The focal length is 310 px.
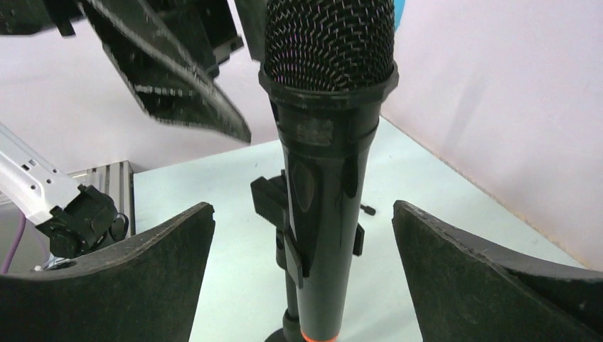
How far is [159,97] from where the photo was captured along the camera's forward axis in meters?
0.184

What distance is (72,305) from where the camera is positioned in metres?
0.059

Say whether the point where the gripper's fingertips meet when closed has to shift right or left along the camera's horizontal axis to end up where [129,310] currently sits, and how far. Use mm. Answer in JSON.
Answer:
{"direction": "left", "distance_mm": 44}

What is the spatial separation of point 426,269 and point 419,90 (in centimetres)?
78.3

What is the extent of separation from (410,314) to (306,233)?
15.36 inches

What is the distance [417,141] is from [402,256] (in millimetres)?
786

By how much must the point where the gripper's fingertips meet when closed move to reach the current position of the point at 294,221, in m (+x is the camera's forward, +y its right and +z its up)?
(0.003, -0.004, -0.007)

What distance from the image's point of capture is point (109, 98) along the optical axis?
26.14 inches

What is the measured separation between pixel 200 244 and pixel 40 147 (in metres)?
0.757

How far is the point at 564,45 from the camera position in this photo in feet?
1.626

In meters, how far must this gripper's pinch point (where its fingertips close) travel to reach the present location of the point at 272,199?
0.053

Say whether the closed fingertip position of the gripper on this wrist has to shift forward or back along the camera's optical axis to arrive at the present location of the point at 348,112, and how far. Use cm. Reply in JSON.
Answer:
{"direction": "back", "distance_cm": 5.1}

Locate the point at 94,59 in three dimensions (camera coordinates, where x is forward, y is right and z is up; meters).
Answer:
(0.612, -0.423, 0.228)

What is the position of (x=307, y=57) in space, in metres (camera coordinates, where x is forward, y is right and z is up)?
(0.093, 0.001, 0.035)

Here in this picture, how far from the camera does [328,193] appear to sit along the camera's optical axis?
128 millimetres

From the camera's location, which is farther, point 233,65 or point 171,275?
point 233,65

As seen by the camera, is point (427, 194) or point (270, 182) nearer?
point (270, 182)

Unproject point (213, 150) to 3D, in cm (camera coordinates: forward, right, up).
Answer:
(84.2, -24.9, 5.9)

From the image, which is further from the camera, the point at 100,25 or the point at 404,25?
the point at 404,25

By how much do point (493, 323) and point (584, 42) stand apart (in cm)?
60.9

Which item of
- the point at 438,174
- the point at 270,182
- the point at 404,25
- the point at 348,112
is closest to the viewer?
the point at 348,112

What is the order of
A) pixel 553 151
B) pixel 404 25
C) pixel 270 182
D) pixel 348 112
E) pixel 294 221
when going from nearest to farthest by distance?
pixel 348 112 < pixel 294 221 < pixel 270 182 < pixel 553 151 < pixel 404 25

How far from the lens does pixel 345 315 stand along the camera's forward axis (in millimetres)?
455

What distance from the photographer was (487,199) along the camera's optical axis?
0.654m

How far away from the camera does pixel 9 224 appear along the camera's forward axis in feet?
1.916

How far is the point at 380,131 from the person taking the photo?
0.874 meters

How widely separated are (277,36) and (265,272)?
47.0cm
